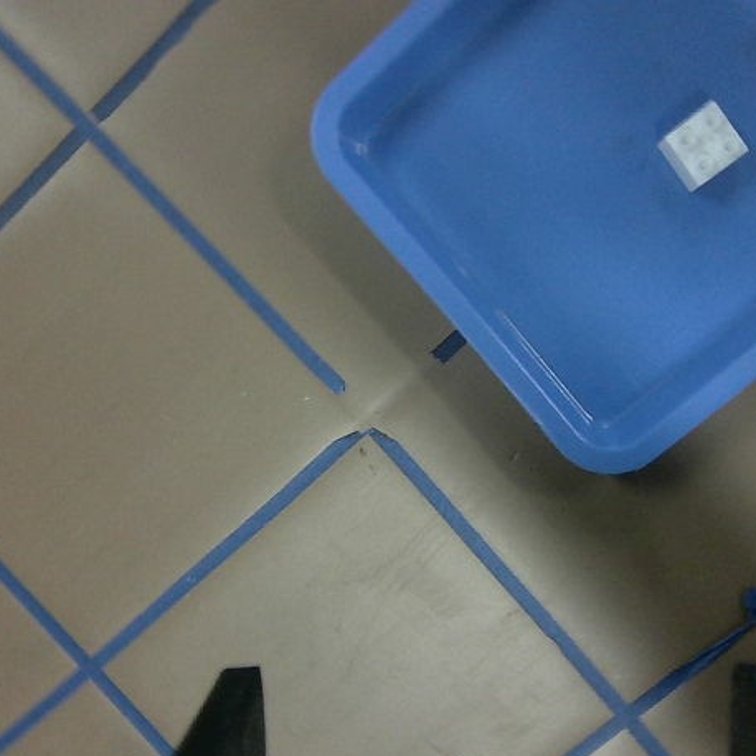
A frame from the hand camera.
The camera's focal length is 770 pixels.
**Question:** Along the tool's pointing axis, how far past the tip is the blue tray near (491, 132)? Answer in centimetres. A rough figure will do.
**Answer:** 30 cm

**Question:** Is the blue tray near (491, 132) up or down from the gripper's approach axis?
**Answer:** up

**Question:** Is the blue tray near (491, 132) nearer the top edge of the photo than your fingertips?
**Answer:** yes

